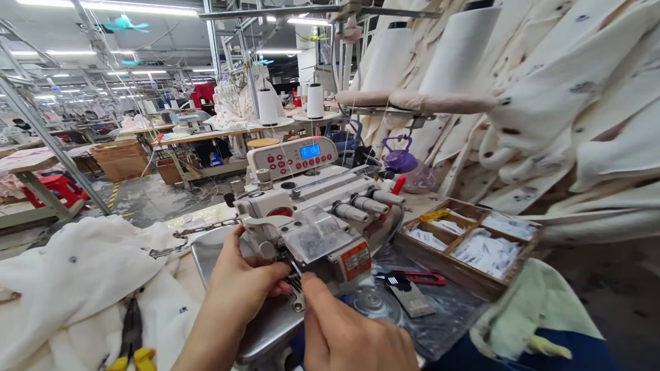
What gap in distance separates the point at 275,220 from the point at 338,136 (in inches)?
15.70

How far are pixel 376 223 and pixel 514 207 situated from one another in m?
0.434

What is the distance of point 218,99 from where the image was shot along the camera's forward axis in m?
1.889

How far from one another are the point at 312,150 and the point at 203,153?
2.154 m

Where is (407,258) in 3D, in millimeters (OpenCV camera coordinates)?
(126, 166, 421)

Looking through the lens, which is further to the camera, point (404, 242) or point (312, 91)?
point (312, 91)

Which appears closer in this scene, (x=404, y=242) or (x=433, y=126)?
(x=404, y=242)

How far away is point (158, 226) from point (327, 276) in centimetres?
40.0

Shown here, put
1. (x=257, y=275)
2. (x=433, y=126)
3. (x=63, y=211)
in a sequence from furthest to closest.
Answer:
(x=63, y=211)
(x=433, y=126)
(x=257, y=275)

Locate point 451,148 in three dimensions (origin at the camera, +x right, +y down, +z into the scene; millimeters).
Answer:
(315, -138, 649)

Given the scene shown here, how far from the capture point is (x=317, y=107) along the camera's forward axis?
20.89 inches

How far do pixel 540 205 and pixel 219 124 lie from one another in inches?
86.30

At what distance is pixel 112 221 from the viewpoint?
0.310 metres

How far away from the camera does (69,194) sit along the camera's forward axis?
5.460ft

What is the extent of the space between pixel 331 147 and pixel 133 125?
3701mm

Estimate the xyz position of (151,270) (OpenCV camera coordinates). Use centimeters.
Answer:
(-29.8, 19.5, 29.8)

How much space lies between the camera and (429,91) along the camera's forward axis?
1.337ft

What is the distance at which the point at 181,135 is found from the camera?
163.4 centimetres

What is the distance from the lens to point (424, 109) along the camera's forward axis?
38.1 centimetres

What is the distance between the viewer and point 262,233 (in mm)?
212

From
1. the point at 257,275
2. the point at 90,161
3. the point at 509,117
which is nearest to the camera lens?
the point at 257,275

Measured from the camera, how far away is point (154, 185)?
213.8cm

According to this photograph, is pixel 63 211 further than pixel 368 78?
Yes
